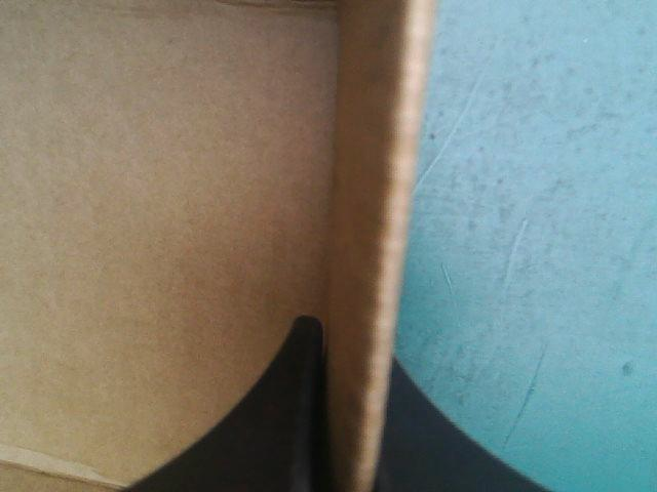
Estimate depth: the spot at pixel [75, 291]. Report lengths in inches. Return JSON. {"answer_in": 7}
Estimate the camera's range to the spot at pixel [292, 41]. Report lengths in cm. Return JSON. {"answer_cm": 16}
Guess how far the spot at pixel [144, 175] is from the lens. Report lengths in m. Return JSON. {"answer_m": 0.18}
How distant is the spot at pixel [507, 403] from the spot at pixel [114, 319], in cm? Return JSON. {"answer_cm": 15}
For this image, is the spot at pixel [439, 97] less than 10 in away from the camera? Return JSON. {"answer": true}
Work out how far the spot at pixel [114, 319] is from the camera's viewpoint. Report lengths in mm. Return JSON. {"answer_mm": 186}
